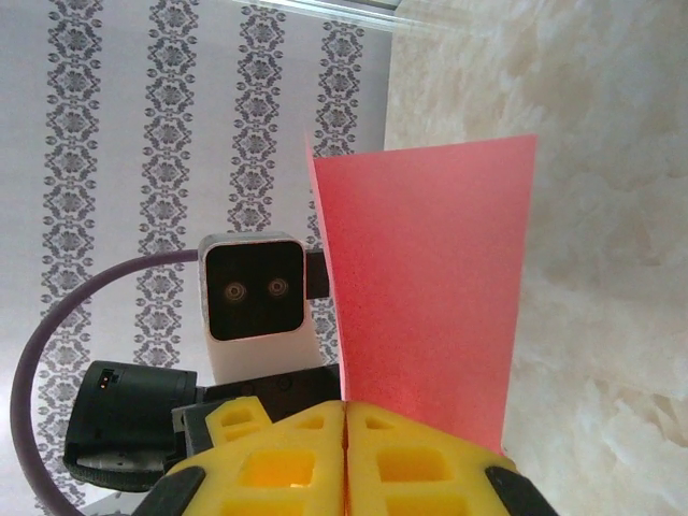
Q1. Camera-to-spot at pixel [405, 446] range? Answer in a sentence.
A1. The camera is 7.0 centimetres from the spot at pixel [405, 446].

Q2. Tell me the distance between the camera and the spot at pixel [298, 108]. Answer in a sentence.
A2. That's 70.6 centimetres.

Q3. Is the spot at pixel [378, 445] nearer to the point the photo was taken from than the spot at pixel [165, 399]? Return a boolean.
A3. True

Q4. The spot at pixel [31, 130] — depth? Tell me briefly.
A4. About 60.4 centimetres from the camera.

Q5. The spot at pixel [91, 396] — depth? Tell me briefly.
A5. Depth: 21.7 centimetres.

Q6. Work out how far the spot at pixel [68, 263] is from the camera's viewpoint. Answer in a sentence.
A6. I'd estimate 62.8 centimetres.

Q7. Give me the direct distance from the spot at pixel [91, 396] to the spot at pixel [298, 108]. Tell me briefly.
A7. ~59.1 centimetres

